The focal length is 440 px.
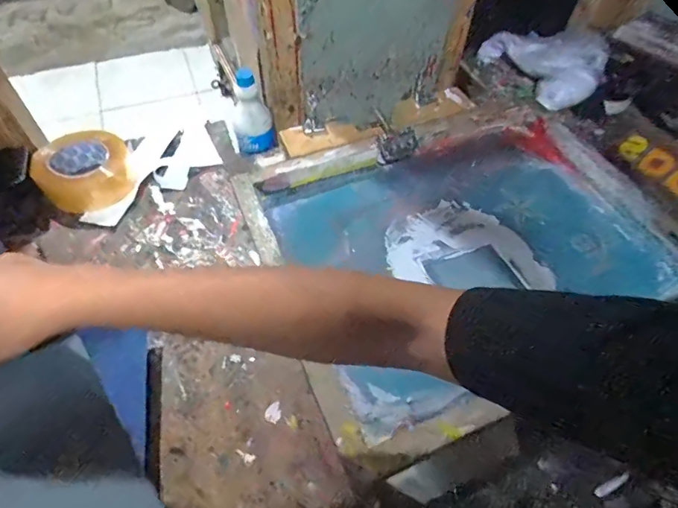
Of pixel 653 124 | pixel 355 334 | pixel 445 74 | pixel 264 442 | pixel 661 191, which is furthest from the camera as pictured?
pixel 445 74

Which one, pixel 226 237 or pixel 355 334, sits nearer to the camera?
pixel 355 334

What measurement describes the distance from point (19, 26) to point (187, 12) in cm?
83.4

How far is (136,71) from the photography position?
6.195 feet

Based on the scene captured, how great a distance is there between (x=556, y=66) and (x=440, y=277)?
1.391ft

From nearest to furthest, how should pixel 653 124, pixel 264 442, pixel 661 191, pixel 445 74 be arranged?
pixel 264 442 → pixel 661 191 → pixel 653 124 → pixel 445 74

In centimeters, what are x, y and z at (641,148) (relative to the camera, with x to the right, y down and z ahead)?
(43.1, -15.0, 61.9)

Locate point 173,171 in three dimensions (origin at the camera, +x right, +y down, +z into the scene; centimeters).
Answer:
(-26.1, -13.0, 68.8)

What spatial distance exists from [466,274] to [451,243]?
0.05 metres

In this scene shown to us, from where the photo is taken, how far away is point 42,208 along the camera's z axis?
628 mm

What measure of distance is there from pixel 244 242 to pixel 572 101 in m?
0.60

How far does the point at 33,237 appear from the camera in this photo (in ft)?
2.04

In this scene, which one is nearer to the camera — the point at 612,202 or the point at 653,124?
the point at 612,202

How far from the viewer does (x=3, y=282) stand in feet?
0.99

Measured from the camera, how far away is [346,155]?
0.69 meters

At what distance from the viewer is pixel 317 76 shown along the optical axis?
77.6cm

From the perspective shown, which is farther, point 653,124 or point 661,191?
point 653,124

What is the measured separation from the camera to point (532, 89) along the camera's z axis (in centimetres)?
77.0

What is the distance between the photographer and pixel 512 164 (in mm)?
699

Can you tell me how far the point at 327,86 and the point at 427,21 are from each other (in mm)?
208

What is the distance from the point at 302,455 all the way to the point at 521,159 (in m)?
0.55

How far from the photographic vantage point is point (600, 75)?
68.4 cm

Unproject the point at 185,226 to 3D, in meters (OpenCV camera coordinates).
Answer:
(-0.225, -0.041, 0.635)
